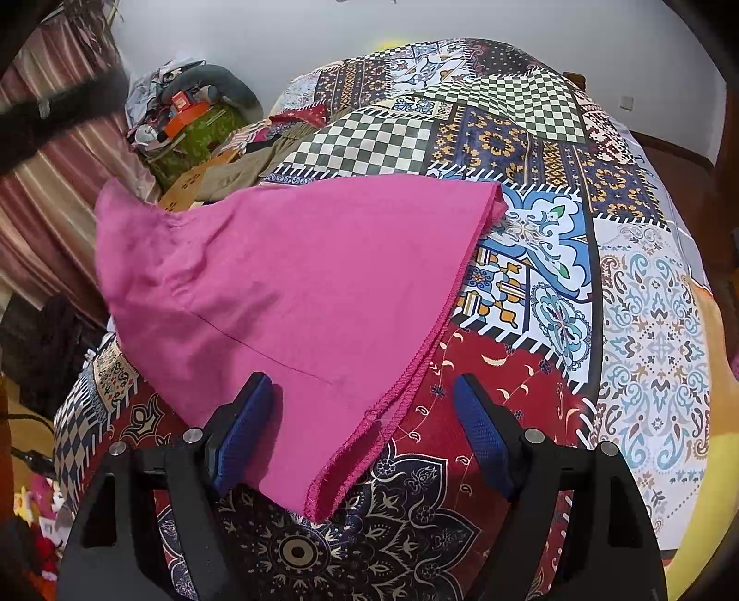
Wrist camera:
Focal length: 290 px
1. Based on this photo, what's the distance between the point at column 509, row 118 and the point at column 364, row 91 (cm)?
38.5 centimeters
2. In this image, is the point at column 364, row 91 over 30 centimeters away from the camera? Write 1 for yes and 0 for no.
1
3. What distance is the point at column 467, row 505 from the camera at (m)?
0.080 meters
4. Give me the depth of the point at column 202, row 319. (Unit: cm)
14.0 centimeters
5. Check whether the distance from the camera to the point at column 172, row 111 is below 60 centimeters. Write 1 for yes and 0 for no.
0
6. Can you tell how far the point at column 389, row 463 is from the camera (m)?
0.093 meters
